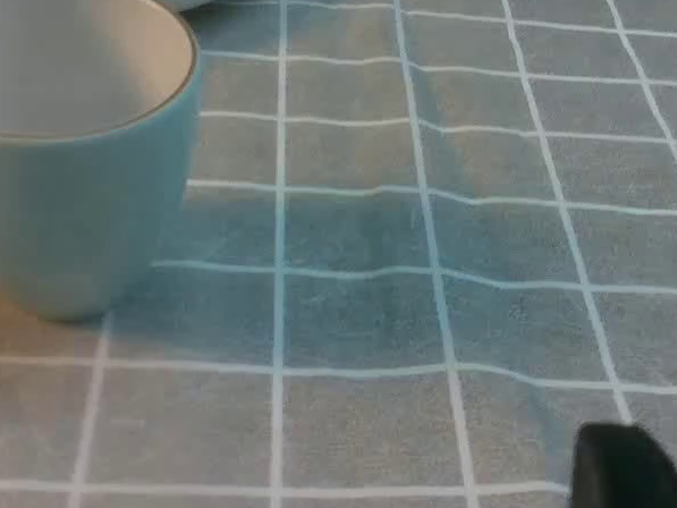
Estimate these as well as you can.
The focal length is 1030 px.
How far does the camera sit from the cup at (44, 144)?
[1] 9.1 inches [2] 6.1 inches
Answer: 1
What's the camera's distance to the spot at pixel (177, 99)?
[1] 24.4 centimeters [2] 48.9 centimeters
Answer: 1
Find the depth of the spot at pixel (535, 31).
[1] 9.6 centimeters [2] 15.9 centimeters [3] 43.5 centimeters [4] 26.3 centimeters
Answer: 3
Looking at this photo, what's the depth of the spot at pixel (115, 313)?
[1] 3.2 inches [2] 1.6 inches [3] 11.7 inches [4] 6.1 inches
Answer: 3
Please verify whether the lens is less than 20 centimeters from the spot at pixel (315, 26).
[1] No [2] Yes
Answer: 1
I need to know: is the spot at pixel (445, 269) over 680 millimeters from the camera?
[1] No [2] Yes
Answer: 1
